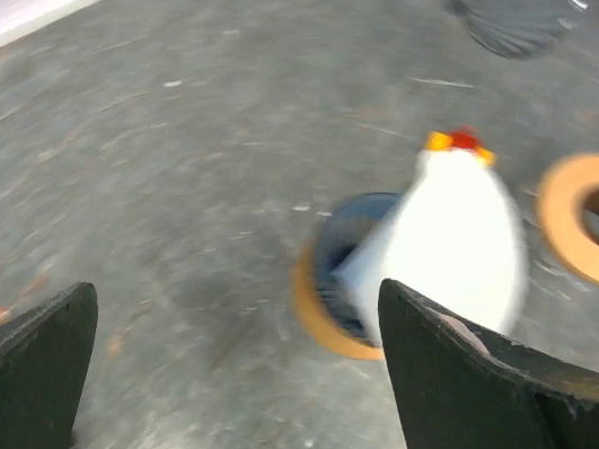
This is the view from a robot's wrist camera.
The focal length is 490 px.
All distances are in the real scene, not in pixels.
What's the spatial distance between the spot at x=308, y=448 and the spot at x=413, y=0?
53.2 cm
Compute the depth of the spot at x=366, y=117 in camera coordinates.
56.2 cm
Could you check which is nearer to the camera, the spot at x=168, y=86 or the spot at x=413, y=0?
the spot at x=168, y=86
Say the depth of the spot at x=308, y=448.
44.0 cm
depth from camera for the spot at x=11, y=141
49.1 cm
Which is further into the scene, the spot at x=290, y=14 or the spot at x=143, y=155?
the spot at x=290, y=14
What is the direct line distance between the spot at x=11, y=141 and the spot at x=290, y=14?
35.5 cm
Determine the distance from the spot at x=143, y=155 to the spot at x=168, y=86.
8.9 cm
